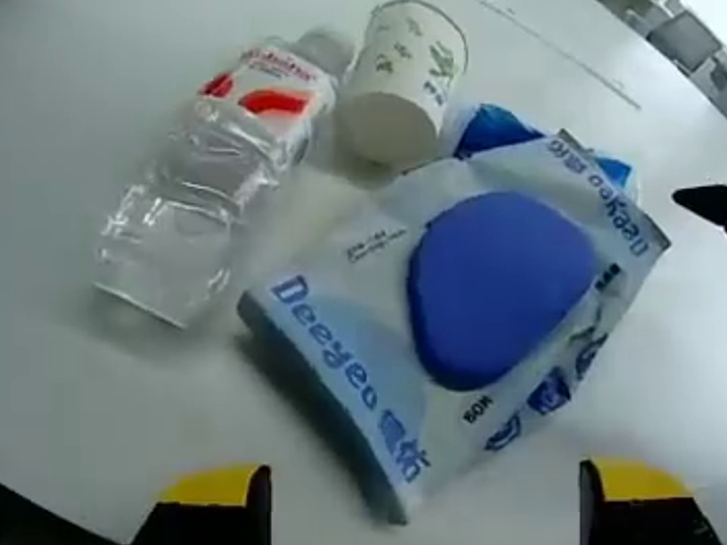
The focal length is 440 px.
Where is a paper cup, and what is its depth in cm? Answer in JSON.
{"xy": [409, 67], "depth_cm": 20.2}
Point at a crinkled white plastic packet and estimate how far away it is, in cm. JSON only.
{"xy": [332, 311], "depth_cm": 16.6}
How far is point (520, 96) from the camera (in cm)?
37.0
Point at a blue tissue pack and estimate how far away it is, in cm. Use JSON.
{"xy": [438, 353], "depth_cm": 17.3}
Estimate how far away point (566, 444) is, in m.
0.209
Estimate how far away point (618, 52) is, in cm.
67.9
